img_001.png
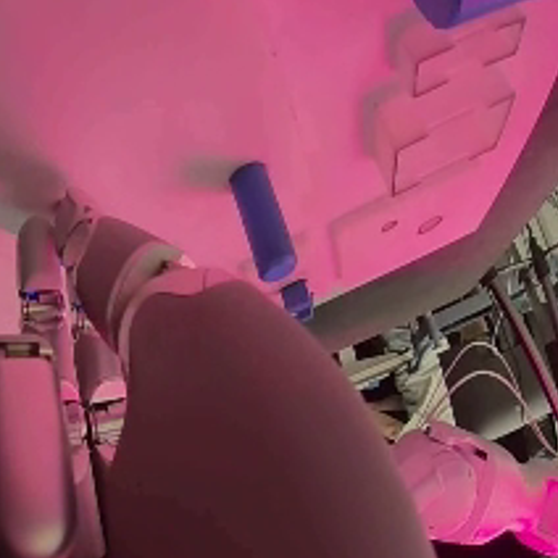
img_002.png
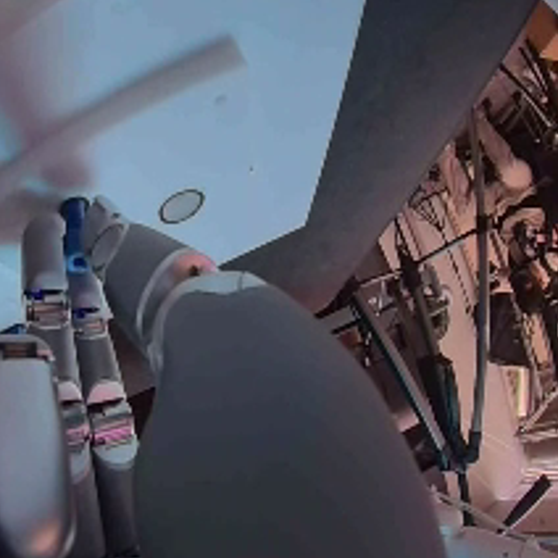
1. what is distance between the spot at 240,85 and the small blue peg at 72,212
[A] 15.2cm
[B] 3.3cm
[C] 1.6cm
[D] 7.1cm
D
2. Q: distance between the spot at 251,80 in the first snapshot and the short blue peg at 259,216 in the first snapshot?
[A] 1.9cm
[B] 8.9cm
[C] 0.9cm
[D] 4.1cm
D
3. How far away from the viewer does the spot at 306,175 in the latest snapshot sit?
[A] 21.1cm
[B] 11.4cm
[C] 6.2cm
A
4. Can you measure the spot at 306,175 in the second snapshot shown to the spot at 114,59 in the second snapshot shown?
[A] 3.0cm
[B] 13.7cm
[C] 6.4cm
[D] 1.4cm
B
